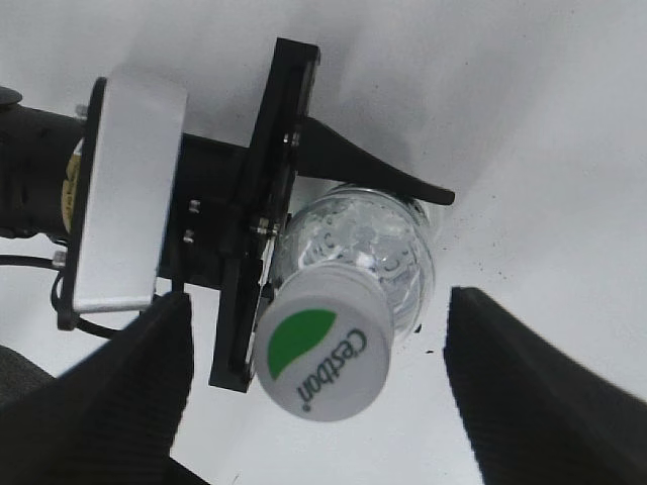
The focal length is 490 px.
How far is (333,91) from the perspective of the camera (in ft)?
0.889

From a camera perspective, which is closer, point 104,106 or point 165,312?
point 165,312

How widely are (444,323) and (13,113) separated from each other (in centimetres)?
23.8

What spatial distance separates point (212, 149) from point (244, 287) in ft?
0.201

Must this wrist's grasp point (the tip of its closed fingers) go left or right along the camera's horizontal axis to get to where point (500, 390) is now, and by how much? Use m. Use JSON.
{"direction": "right", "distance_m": 0.033}

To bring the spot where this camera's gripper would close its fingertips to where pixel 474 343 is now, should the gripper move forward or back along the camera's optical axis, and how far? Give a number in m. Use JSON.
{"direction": "back", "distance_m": 0.019}

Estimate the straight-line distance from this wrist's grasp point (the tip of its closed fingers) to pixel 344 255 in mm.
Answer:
46

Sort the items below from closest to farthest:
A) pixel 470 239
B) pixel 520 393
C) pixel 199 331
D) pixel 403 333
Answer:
pixel 520 393, pixel 403 333, pixel 470 239, pixel 199 331

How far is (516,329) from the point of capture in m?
0.096

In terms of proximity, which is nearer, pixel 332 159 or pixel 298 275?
pixel 298 275

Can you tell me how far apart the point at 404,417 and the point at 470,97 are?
18.8 centimetres

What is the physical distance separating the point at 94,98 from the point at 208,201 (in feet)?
0.212

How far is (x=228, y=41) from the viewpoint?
278 millimetres

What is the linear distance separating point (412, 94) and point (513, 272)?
11.0 centimetres

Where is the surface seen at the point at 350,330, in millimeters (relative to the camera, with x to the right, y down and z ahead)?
(5, 23, 109)

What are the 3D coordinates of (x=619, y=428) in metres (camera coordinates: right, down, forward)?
(0.039, 0.027, 0.066)

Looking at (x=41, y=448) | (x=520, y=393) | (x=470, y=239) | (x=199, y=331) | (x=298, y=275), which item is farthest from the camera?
(x=199, y=331)

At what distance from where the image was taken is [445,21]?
25.2cm

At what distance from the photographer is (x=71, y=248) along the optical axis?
14.2cm

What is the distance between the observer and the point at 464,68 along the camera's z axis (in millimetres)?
254

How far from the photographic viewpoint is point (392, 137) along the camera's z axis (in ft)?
0.881

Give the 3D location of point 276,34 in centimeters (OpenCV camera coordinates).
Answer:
(-2.7, -10.3, 27.2)

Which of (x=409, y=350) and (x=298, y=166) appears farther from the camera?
(x=409, y=350)

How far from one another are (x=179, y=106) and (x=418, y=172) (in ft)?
0.513

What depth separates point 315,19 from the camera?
266mm

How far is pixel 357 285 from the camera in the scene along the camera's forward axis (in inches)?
4.66

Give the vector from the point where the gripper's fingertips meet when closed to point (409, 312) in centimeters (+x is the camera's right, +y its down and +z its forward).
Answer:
(3.2, 0.7, 5.9)
